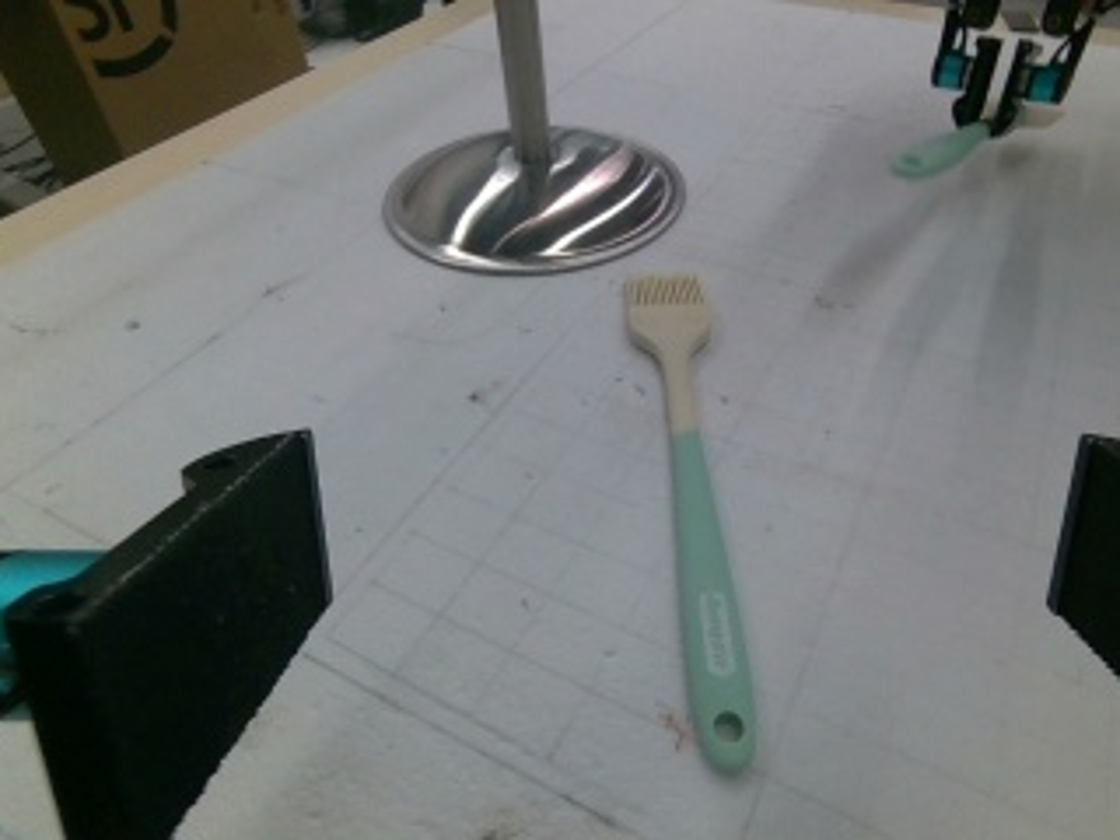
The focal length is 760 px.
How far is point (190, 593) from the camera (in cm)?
6.9
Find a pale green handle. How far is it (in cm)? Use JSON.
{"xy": [719, 673], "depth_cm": 19.0}
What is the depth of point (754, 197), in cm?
37.4
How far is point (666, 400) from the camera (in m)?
0.271
